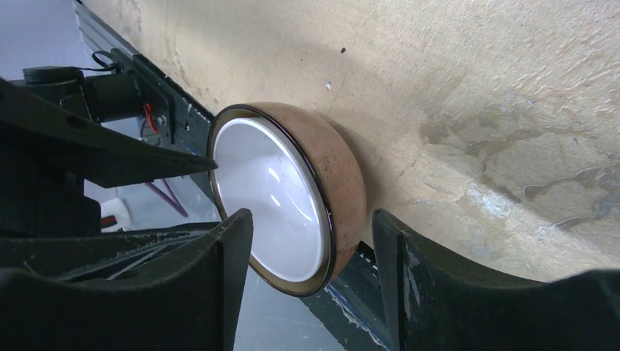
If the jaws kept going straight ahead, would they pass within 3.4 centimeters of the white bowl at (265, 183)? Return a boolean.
False
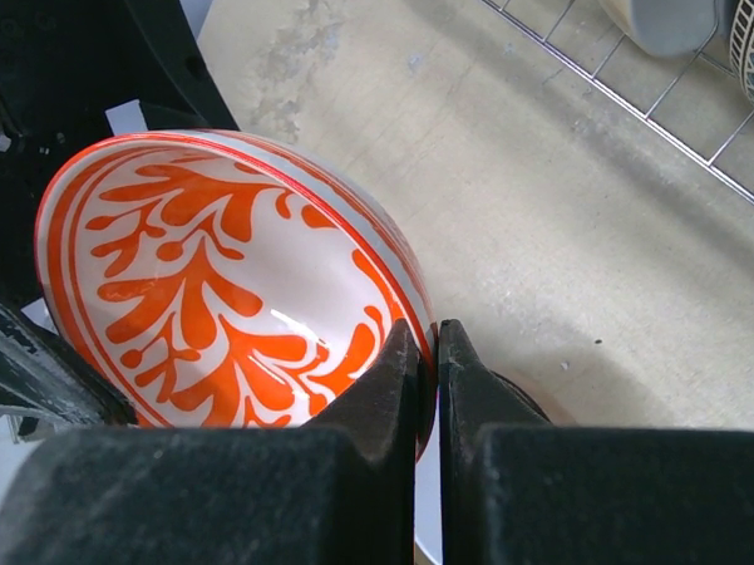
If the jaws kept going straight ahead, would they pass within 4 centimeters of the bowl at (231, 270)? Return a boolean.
False
